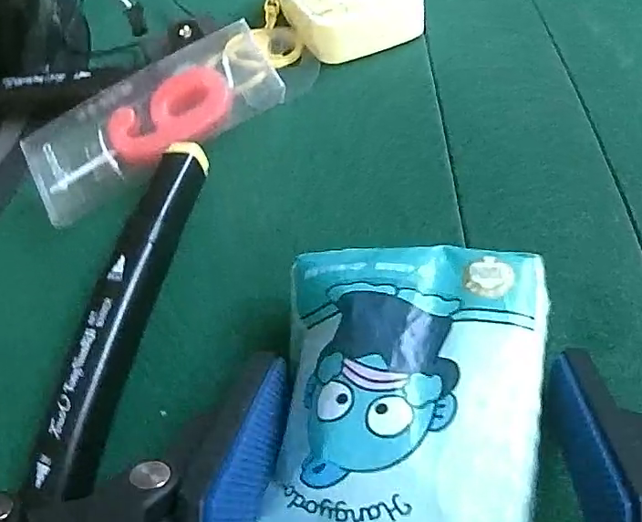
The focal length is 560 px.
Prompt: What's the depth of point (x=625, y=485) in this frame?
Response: 6.7 centimeters, roughly.

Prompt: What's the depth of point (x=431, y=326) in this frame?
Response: 9.8 centimeters, roughly.

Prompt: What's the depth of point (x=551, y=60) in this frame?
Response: 20.2 centimeters, roughly.

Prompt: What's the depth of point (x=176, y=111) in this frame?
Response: 18.9 centimeters, roughly.

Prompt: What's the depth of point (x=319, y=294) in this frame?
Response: 11.2 centimeters, roughly.

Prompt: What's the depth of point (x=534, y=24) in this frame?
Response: 21.6 centimeters, roughly.

